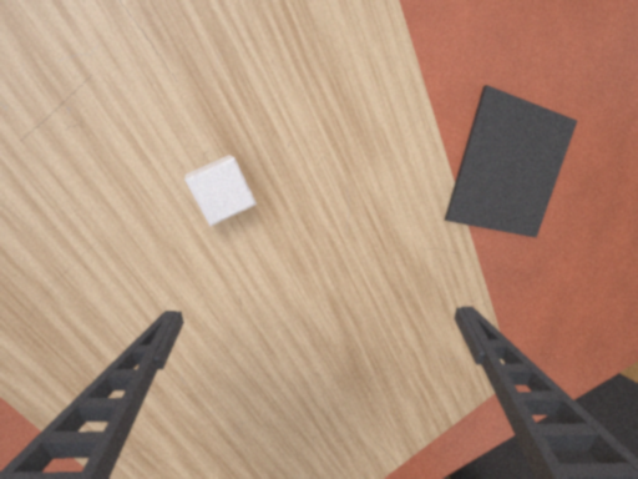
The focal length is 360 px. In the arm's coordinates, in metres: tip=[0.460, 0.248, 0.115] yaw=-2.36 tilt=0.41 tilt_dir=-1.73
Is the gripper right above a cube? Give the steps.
Cube: at (219, 190)
Spot straight below the gripper: (246, 216)
Error right in the image ≈ -0.018 m
Error up in the image ≈ 0.023 m
Image right, in the arm's axes = (cos(yaw), sin(yaw)) = (cos(-2.36), sin(-2.36)) = (-0.710, -0.704)
Image up, in the arm's axes = (-sin(yaw), cos(yaw)) = (0.704, -0.710)
Move = error right × image right + error up × image up = -0.018 × (-0.710, -0.704) + 0.023 × (0.704, -0.710) = (0.029, -0.004) m
Target = tip + move = (0.460, 0.248) + (0.029, -0.004) = (0.489, 0.244) m
Distance to move = √(0.029² + (-0.004)²) = 0.029 m
Lined up (within 0.02 m)? 0.029 ≥ 0.02, so no
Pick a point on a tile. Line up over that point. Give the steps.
Tile: at (510, 165)
Spot straight below the gripper: (246, 216)
Error right in the image ≈ 0.221 m
Error up in the image ≈ 0.025 m
Image right, in the arm's axes = (cos(yaw), sin(yaw)) = (cos(-2.36), sin(-2.36)) = (-0.710, -0.704)
Image up, in the arm's axes = (-sin(yaw), cos(yaw)) = (0.704, -0.710)
Move = error right × image right + error up × image up = 0.221 × (-0.710, -0.704) + 0.025 × (0.704, -0.710) = (-0.139, -0.173) m
Target = tip + move = (0.460, 0.248) + (-0.139, -0.173) = (0.321, 0.075) m
Distance to move = √((-0.139)² + (-0.173)²) = 0.222 m
Already lined up (within 0.02 m)? 0.222 ≥ 0.02, so no
